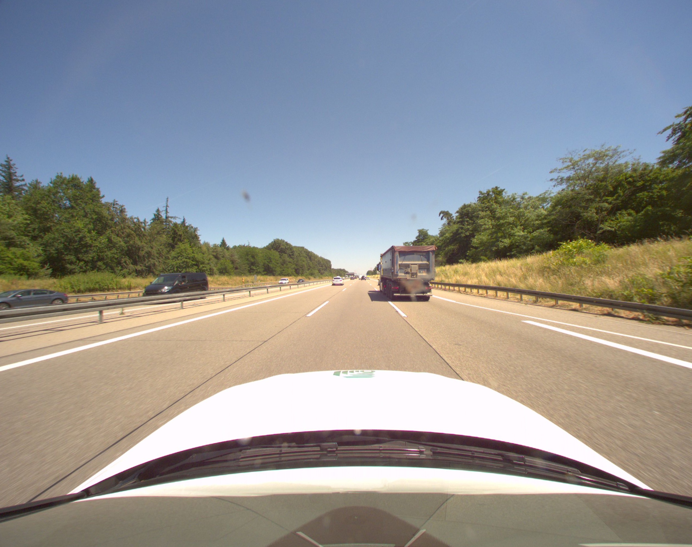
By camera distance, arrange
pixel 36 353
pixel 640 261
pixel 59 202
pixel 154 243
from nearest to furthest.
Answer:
pixel 36 353, pixel 640 261, pixel 59 202, pixel 154 243

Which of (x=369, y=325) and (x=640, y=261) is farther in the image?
(x=640, y=261)

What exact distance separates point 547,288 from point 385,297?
31.3 ft

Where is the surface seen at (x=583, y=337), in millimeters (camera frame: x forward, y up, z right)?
(6224, -1561, 5594)

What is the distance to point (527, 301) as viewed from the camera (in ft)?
47.1

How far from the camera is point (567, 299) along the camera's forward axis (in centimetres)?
1157

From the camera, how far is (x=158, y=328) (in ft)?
25.6

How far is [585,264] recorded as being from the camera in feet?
48.7

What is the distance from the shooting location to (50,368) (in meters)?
4.43

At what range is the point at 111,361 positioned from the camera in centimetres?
475

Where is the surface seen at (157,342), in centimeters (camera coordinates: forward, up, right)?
(611, -164, -457)

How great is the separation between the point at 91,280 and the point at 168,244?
47757 millimetres

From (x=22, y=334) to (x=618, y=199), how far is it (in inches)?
1842

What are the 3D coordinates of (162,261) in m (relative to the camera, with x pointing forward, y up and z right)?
(59.31, 2.41, -43.10)

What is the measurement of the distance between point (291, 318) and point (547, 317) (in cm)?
908

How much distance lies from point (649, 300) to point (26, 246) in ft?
202

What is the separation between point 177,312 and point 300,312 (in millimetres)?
5516

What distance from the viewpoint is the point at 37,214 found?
38.3m

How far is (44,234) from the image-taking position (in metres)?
38.2

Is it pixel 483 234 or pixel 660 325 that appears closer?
pixel 660 325

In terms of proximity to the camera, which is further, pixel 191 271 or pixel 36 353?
pixel 191 271

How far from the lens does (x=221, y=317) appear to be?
9674 millimetres

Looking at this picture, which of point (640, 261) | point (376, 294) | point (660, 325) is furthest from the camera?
point (376, 294)
